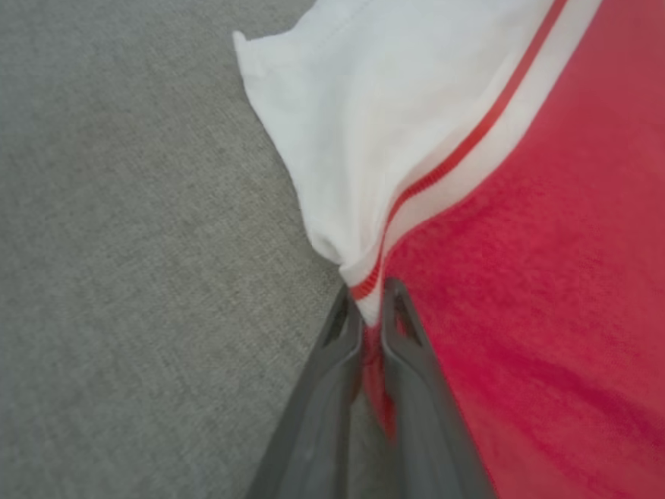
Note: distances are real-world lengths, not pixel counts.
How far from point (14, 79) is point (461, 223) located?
7.15 inches

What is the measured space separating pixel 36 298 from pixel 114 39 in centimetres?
12.2

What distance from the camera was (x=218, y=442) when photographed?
86mm

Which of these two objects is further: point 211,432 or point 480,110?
point 480,110

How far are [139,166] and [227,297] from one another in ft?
0.195

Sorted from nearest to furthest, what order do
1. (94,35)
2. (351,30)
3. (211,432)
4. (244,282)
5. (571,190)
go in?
(211,432) → (244,282) → (571,190) → (351,30) → (94,35)

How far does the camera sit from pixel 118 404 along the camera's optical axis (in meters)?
0.092

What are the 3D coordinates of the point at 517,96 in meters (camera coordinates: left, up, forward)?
(-0.075, 0.063, 0.146)

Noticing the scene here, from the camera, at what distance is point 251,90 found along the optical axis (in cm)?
15.4

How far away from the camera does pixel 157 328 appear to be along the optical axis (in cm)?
10.2

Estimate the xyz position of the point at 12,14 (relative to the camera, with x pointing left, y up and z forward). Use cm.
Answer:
(14.8, 10.9, 19.2)

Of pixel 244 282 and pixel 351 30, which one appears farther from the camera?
pixel 351 30

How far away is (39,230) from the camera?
12.1 cm

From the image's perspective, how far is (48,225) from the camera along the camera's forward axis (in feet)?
0.399

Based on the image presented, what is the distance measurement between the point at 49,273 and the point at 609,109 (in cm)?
21.4

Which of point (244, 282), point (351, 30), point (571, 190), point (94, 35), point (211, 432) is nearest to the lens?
point (211, 432)

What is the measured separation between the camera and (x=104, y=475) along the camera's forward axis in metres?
0.084

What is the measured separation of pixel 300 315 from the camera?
10.2cm

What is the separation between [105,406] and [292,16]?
0.579 ft

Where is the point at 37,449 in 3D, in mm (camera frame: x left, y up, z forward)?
(68, -46, 88)

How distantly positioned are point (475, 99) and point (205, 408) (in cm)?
14.0

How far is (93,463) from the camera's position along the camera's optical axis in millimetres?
86

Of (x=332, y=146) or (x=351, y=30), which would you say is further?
(x=351, y=30)
